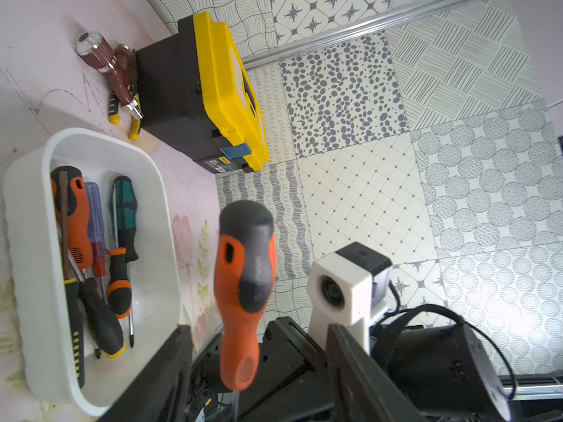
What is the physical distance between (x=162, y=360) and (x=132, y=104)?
0.379 m

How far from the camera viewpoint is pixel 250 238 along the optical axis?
86 mm

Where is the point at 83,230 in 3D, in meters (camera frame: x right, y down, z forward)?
(-0.213, 0.019, 0.235)

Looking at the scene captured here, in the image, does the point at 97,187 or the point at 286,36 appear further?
the point at 286,36

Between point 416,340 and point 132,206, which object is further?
point 132,206

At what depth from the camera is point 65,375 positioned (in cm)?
16.6

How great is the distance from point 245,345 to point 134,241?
0.298 meters

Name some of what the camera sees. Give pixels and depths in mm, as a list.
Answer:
- yellow lid (211, 95): 357 mm
- storage box (35, 226): 170 mm
- handle (243, 292): 90 mm

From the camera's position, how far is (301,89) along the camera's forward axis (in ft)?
2.626

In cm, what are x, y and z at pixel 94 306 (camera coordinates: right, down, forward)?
(-19.8, 9.4, 23.4)

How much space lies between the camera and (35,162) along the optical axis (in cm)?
17.0

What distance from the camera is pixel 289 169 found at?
0.794 m

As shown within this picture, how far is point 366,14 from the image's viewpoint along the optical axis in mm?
740

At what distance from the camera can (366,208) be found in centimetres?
75.7

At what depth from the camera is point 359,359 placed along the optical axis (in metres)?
0.080

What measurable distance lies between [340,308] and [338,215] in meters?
0.633

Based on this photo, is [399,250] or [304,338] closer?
[304,338]

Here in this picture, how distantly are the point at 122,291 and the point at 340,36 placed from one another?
88.4 centimetres
